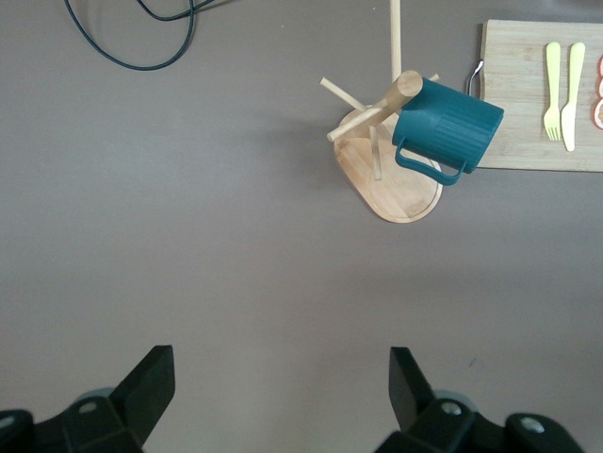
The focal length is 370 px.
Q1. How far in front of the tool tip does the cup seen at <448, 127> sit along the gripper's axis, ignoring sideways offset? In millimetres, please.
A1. roughly 228 mm

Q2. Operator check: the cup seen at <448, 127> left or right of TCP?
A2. right

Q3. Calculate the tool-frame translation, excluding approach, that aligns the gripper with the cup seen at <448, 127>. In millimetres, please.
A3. right 159 mm, up 149 mm

